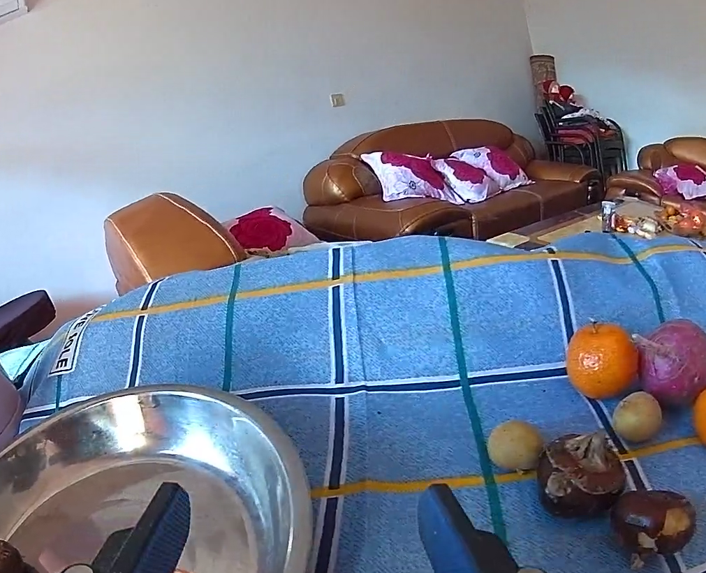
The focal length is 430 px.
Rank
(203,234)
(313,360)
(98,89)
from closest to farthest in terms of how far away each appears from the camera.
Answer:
1. (313,360)
2. (203,234)
3. (98,89)

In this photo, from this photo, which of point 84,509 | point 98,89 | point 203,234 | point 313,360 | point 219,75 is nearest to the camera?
point 84,509

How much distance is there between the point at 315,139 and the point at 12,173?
1.79m

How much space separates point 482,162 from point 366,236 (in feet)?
3.69

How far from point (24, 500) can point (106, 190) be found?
2223 mm

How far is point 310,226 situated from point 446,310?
7.623 ft

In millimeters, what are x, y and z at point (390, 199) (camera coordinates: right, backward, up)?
(203, -2242, 465)

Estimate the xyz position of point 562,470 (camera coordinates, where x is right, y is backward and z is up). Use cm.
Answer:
(9.1, -15.4, -7.2)

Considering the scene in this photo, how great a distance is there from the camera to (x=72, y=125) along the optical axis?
1823 mm

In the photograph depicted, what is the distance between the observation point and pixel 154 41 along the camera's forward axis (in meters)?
1.97

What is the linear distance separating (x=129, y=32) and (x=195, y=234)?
5.504 ft

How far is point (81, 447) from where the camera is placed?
22.1 centimetres

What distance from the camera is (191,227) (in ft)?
3.93

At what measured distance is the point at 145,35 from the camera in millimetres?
1929

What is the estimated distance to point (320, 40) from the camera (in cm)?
252.9

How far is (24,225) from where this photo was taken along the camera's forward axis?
1762mm

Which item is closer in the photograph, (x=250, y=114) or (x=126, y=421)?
(x=126, y=421)

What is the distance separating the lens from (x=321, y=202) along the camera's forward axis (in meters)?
2.52

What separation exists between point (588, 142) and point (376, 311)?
373.9cm

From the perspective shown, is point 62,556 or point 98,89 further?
point 98,89

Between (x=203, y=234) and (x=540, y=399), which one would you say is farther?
(x=203, y=234)

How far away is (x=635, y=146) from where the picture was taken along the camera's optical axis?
10.493ft

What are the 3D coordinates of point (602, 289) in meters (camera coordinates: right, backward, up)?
(0.173, -0.263, 0.007)
